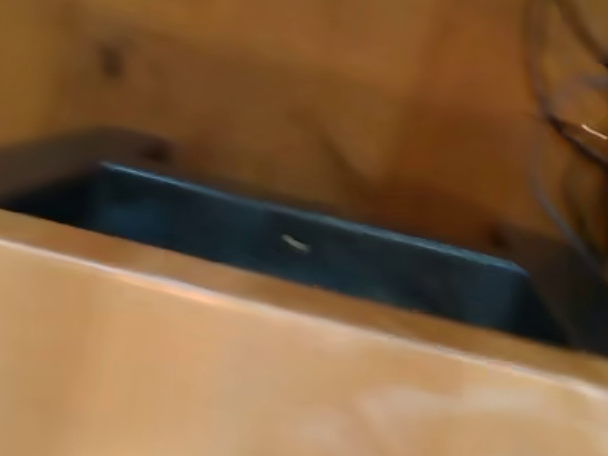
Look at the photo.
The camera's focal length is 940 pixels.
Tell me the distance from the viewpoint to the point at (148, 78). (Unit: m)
Roughly 1.224 m
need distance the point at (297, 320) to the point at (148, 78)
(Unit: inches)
Roughly 36.2 in
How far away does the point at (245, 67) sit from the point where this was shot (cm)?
Roughly 121.5 cm
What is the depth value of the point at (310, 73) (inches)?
Roughly 47.7 in
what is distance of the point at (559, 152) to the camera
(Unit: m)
Roughly 1.206 m
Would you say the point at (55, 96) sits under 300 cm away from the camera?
Yes
